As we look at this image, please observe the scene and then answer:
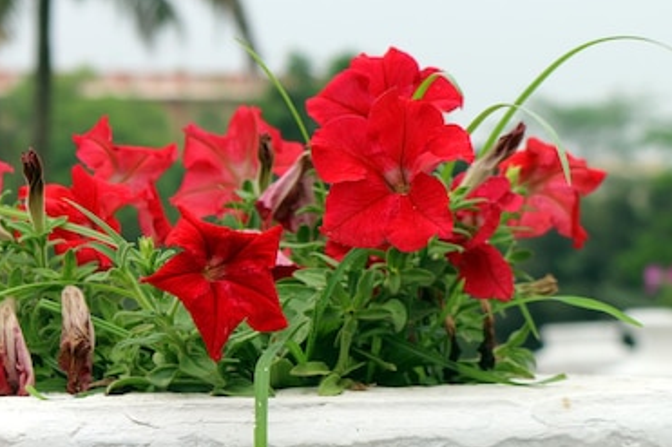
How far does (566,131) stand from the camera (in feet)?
197

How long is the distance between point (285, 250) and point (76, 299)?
21cm

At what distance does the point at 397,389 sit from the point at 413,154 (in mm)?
201

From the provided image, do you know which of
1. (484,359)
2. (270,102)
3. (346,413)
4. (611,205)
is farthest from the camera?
(611,205)

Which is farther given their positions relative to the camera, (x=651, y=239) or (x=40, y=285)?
(x=651, y=239)

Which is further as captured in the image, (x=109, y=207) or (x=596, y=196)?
(x=596, y=196)

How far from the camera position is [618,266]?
33.3m

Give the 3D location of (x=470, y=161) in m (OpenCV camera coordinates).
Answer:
(0.11, -0.05, 1.36)

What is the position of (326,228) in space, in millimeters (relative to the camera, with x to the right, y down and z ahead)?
(-7, 4, 1266)

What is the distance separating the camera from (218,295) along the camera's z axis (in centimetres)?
119

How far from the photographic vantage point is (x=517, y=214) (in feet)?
5.09

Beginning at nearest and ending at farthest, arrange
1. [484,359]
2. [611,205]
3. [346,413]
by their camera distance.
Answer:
1. [346,413]
2. [484,359]
3. [611,205]

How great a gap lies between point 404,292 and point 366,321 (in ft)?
0.14

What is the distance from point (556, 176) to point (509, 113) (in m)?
0.26

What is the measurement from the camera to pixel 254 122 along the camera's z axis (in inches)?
64.5

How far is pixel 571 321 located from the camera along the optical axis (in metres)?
31.7

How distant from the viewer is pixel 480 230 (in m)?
1.42

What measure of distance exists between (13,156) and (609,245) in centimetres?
1544

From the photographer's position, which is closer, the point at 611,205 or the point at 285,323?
the point at 285,323

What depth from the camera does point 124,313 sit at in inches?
54.7

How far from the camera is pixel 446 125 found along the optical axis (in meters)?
1.28

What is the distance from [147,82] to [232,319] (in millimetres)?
51946

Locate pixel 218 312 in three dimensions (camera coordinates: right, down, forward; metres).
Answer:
(-0.09, 0.07, 1.19)
